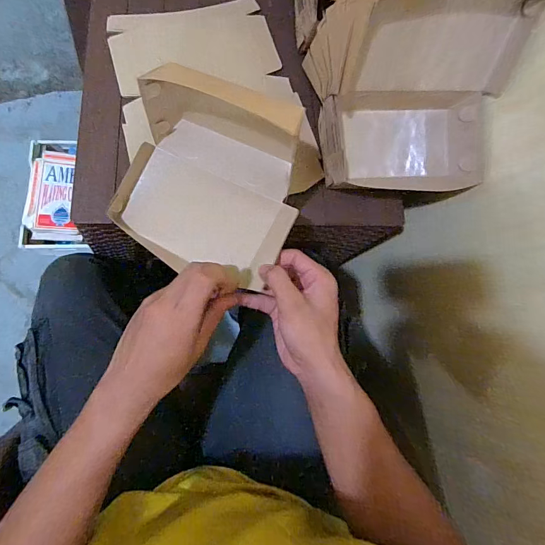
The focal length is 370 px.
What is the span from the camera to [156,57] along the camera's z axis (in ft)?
1.568

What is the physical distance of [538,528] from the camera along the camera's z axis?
50.0 cm

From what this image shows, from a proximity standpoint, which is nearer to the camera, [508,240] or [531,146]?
[531,146]

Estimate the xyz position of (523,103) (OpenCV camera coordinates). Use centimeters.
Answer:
(26.5, -18.7, 41.9)

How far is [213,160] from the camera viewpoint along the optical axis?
443 millimetres

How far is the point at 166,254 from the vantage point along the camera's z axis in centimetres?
41.7

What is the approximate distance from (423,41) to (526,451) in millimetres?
471

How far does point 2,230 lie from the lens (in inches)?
36.16

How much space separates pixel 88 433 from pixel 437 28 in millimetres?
537

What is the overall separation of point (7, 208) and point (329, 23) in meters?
0.969

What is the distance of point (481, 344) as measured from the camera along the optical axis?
0.548 metres

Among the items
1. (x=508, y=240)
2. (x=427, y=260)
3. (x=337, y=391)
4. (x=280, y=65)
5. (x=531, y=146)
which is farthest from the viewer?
(x=427, y=260)

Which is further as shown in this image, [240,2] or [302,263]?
[240,2]

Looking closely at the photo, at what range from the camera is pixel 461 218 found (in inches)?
21.29

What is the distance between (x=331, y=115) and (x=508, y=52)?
0.198 m

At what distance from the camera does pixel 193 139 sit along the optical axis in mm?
440

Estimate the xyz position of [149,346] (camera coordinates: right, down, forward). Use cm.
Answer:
(-10.8, 6.0, 31.7)

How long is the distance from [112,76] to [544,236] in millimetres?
553

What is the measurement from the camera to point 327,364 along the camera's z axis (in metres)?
0.374

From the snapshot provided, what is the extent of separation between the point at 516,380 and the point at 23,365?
0.596 m

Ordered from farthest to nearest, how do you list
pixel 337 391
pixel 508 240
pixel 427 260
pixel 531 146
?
pixel 427 260, pixel 508 240, pixel 531 146, pixel 337 391

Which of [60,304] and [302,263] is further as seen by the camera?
[60,304]

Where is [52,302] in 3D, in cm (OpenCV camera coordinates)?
(-30.7, 4.0, 48.2)
